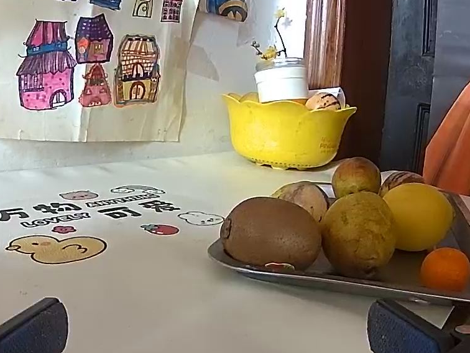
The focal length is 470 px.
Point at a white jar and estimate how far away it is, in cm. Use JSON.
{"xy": [282, 80], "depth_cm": 66.9}
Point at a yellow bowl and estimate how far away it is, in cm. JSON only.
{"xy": [279, 133], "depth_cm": 64.7}
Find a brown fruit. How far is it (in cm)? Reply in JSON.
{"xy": [262, 231], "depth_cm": 27.9}
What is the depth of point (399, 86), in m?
0.904
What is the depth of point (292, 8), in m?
0.795
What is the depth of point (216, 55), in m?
0.738
